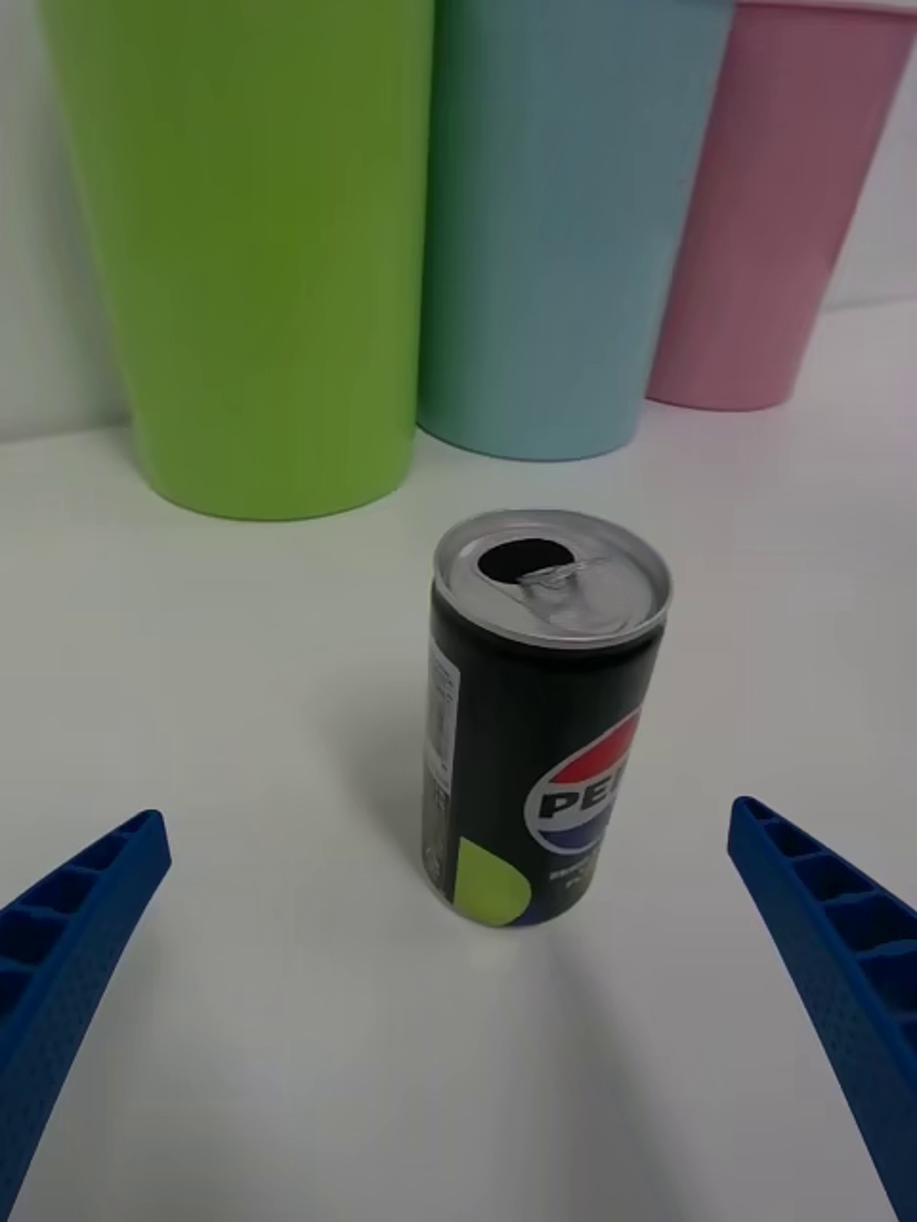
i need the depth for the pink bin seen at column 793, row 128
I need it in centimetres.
42.1 centimetres
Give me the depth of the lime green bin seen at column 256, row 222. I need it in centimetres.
29.3 centimetres
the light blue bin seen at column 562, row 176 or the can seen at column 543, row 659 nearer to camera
the can
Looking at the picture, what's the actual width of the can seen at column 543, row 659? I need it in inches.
1.9 inches
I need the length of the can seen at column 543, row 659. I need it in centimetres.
10.9 centimetres
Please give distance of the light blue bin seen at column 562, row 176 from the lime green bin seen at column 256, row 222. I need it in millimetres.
153 millimetres
